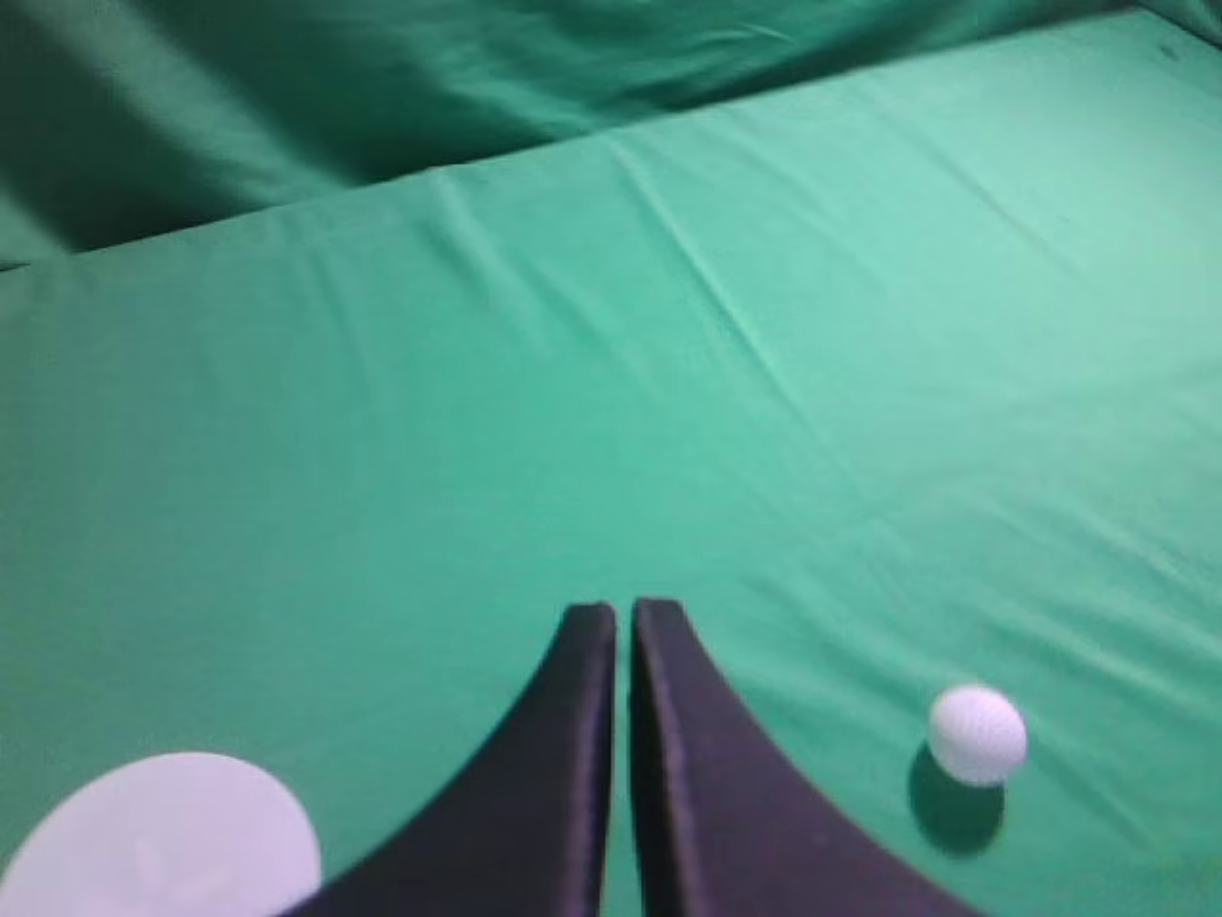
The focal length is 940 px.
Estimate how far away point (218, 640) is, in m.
0.447
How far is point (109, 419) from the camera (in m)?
0.527
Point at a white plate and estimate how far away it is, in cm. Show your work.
Location: (165, 841)
Endpoints: (31, 834), (314, 834)
Span in pixels = 314 - 31 = 283 px
Actual span ≈ 10.9 cm
Depth = focal length * actual span / span in pixels = 940 * 10.9 / 283 = 36.2 cm
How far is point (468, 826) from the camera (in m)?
0.071
